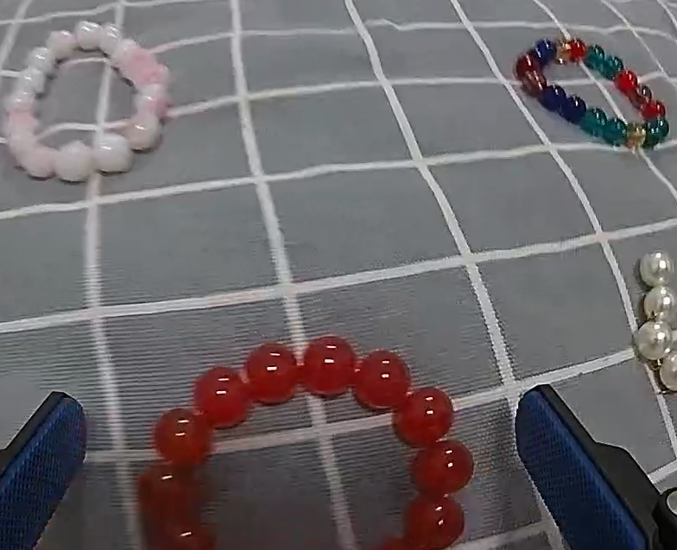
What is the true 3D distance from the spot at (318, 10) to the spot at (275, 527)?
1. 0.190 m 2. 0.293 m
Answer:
1. 0.190 m
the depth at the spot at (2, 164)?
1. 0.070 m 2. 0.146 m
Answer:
2. 0.146 m
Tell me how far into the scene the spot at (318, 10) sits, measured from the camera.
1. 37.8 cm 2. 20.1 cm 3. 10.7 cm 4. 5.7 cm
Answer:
2. 20.1 cm
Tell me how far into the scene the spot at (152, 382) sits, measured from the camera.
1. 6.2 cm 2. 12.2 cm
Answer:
2. 12.2 cm
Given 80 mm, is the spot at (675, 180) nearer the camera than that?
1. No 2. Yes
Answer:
1. No
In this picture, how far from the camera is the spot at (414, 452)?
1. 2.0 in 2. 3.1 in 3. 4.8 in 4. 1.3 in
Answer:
3. 4.8 in
